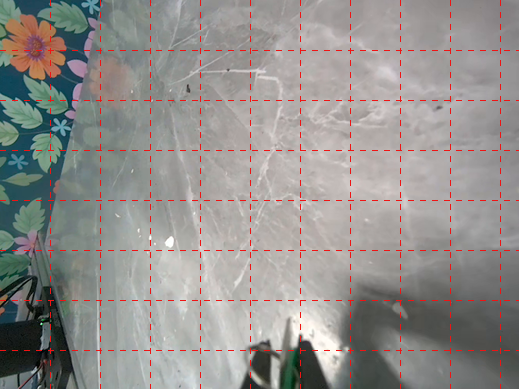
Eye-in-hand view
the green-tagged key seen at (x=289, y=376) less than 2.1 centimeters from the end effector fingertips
yes
